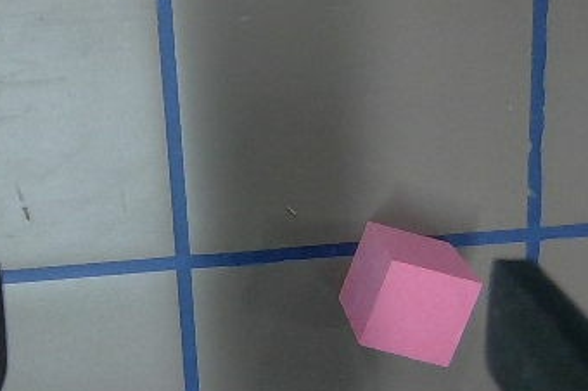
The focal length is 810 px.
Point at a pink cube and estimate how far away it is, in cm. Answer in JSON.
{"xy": [409, 294], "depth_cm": 48.8}
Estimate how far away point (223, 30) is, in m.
0.511
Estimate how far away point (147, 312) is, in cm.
55.3
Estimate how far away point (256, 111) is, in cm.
52.3
